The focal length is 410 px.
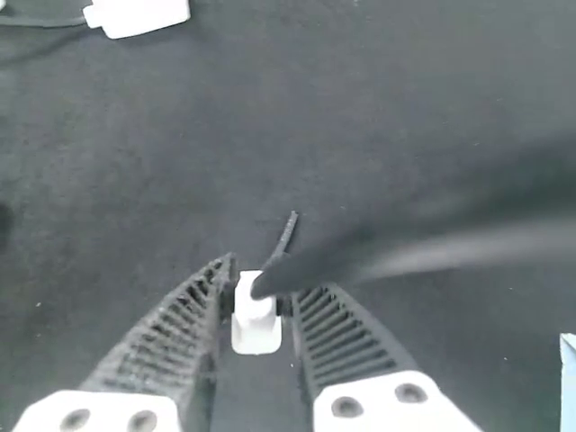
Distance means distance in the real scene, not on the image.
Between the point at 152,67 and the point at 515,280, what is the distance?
0.806ft

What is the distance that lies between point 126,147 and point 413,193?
0.168 m

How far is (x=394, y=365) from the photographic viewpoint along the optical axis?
8.5 cm

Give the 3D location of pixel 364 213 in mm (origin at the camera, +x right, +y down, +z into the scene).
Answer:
(48, 2, 236)

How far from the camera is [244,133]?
0.240 m

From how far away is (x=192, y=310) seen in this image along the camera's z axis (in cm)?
10.2

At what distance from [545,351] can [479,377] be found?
4.3cm

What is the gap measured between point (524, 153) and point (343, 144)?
11.6 cm

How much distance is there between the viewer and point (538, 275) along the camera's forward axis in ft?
0.784

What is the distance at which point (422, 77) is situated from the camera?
264 millimetres

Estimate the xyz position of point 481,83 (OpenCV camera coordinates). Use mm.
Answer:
(129, -83, 268)

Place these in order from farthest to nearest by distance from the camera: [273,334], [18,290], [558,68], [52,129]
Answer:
[558,68] > [52,129] > [18,290] > [273,334]

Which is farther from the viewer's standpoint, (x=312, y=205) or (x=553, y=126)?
(x=553, y=126)

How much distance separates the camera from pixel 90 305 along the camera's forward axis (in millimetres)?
207

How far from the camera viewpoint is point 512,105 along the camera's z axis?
0.266m

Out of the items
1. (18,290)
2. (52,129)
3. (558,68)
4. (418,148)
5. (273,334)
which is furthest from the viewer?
(558,68)

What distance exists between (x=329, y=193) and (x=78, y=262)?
0.459ft

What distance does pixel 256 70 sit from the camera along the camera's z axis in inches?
9.90

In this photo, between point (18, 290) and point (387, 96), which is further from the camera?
point (387, 96)

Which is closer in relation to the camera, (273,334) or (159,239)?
(273,334)

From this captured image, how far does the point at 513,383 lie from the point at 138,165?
23.7 centimetres

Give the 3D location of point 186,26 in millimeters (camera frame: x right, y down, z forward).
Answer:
(-59, -113, 253)

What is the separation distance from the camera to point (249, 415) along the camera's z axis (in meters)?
0.204
